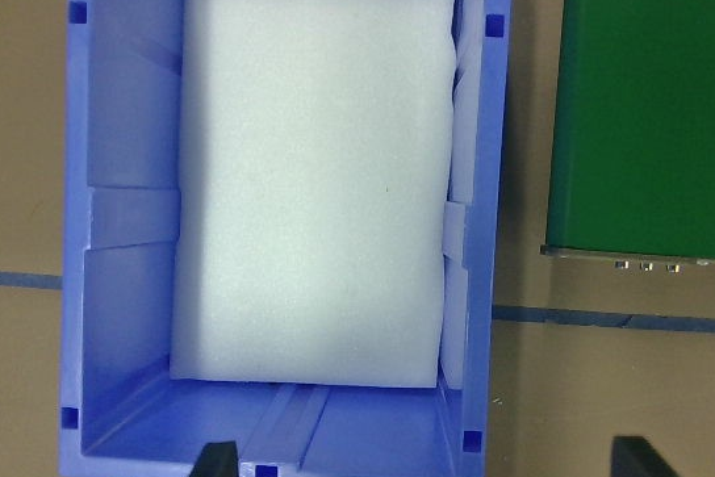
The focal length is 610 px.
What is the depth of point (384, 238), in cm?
37.3
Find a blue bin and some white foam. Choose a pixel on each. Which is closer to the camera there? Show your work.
Blue bin: at (134, 425), depth: about 32.0 cm
White foam: at (314, 134), depth: about 37.2 cm
Compare the depths: 32.0 < 37.2
Closer to the camera: blue bin
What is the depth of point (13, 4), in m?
0.412
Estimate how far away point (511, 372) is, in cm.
40.6
